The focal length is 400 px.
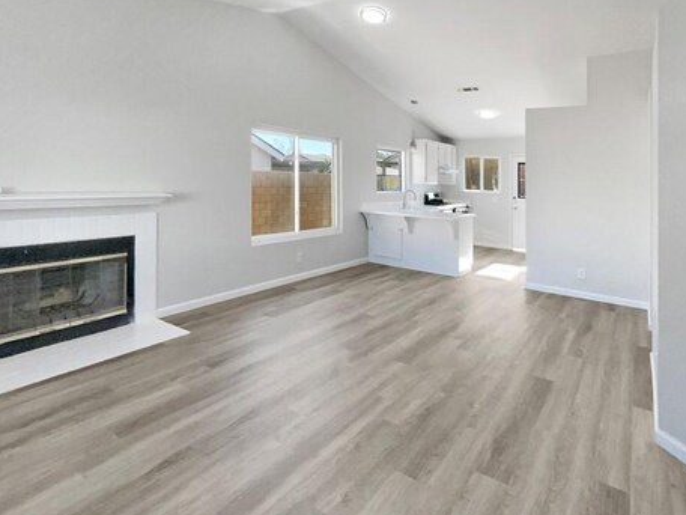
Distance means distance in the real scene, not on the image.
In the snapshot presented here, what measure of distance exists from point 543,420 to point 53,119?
3964 mm

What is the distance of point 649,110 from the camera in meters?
4.06

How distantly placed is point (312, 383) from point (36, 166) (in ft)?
8.64

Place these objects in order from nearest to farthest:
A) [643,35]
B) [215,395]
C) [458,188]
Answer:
[215,395] → [643,35] → [458,188]

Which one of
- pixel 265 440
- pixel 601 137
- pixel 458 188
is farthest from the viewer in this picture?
pixel 458 188

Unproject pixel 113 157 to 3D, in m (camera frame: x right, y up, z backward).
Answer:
(-2.00, 0.88, -3.40)

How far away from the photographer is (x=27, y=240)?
3038 mm

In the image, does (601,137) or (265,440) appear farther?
(601,137)

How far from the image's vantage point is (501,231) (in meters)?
8.22

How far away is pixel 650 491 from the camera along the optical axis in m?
1.83

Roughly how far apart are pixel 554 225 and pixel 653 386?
247 centimetres

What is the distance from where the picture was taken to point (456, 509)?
171 cm

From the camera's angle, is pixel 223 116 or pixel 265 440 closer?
pixel 265 440

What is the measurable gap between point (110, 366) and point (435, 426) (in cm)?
225

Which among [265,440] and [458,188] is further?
[458,188]

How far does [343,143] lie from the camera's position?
19.1 feet

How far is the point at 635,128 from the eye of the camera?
13.6ft

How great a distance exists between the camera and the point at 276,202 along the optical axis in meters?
5.11

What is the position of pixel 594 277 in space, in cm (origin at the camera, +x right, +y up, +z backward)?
(282, -21, -464)

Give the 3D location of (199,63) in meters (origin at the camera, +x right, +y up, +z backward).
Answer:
(-1.46, 1.96, -3.89)

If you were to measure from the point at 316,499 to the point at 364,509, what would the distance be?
0.66 feet

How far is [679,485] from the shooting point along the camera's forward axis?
187cm

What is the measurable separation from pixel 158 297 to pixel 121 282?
0.38m
